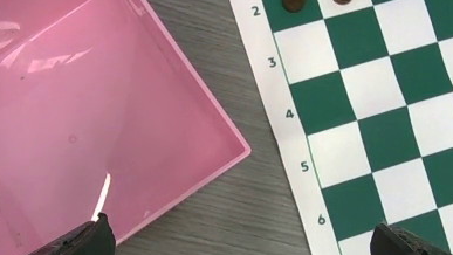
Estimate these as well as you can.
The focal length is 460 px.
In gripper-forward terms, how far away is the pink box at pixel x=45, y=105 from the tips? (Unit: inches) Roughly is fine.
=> 6
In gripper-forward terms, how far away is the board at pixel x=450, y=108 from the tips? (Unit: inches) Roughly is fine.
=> 6
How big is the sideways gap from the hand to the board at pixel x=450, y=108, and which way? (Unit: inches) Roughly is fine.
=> right: 5
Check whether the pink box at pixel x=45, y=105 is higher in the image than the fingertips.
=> yes
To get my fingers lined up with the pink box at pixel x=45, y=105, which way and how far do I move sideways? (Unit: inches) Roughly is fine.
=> left: 5
